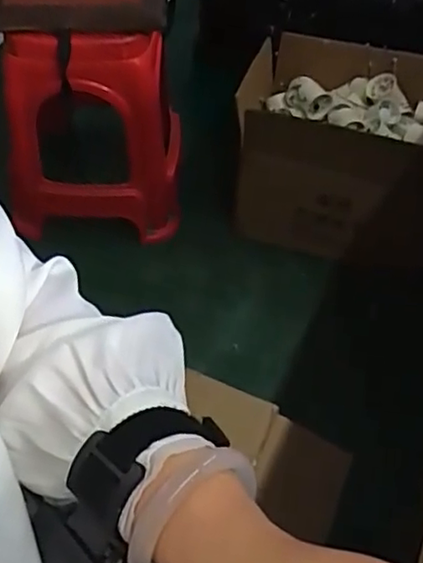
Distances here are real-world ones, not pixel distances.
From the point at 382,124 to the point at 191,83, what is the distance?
0.66 meters

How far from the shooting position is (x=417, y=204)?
119.0 cm

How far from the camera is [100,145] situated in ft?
3.98

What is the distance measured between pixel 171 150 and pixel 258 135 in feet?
0.62

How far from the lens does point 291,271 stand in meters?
1.37

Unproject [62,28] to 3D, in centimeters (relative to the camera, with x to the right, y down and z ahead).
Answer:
(-24.9, -42.4, 102.2)

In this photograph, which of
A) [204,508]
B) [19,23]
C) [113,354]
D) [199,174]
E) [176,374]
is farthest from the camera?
[199,174]

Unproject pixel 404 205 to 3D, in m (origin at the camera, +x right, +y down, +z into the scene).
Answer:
(0.354, -0.142, 1.201)

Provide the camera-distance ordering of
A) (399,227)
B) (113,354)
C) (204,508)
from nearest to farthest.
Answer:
(204,508), (113,354), (399,227)

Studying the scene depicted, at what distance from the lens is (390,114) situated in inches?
47.52

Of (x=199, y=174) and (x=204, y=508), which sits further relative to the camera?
(x=199, y=174)

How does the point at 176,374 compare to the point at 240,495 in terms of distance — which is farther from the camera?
the point at 176,374

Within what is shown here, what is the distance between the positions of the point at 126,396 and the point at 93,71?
0.90m

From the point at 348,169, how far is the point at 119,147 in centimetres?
43.7

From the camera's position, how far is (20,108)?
1.16 metres

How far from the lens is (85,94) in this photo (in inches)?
44.19

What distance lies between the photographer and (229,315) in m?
1.44

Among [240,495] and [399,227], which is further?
[399,227]

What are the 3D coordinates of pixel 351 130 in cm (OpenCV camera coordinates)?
(24.3, -26.6, 112.3)

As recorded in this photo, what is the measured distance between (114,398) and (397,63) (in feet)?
3.59

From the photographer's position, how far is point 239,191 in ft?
4.43

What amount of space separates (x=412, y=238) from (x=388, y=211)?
0.07 metres

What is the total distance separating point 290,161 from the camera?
4.073 feet
